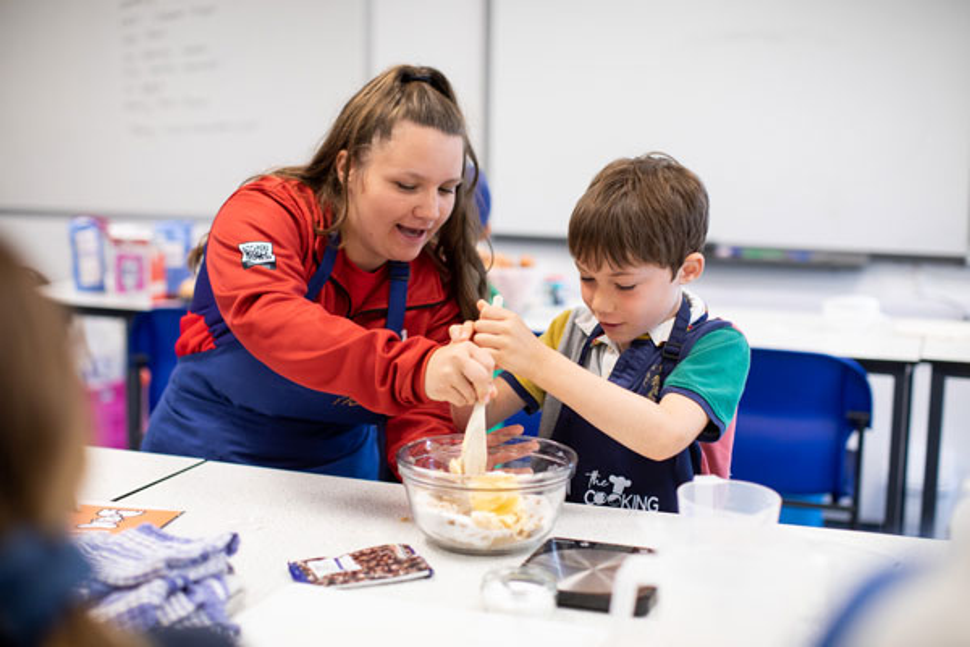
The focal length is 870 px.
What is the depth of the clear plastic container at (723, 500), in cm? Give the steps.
Endpoints: (677, 495), (781, 504)
Actual size ≈ 12.5 cm
Apparent size = √((781 - 677)² + (504 - 495)²) = 104 px
Depth = focal length · actual size / apparent size = 870 · 12.5 / 104 = 104.6 cm
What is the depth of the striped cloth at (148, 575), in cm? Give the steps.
Endpoints: (77, 537), (237, 550)
Actual size ≈ 16.4 cm
Apparent size = √((237 - 77)² + (550 - 537)²) = 161 px
Depth = focal length · actual size / apparent size = 870 · 16.4 / 161 = 88.6 cm
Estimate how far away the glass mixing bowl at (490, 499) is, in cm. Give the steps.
Endpoints: (397, 469), (575, 469)
Actual size ≈ 22.6 cm
Apparent size = 575 - 397 = 178 px
Depth = focal length · actual size / apparent size = 870 · 22.6 / 178 = 110.5 cm
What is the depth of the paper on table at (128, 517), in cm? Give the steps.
Endpoints: (75, 515), (176, 519)
Actual size ≈ 13.6 cm
Apparent size = √((176 - 75)² + (519 - 515)²) = 101 px
Depth = focal length · actual size / apparent size = 870 · 13.6 / 101 = 117.1 cm
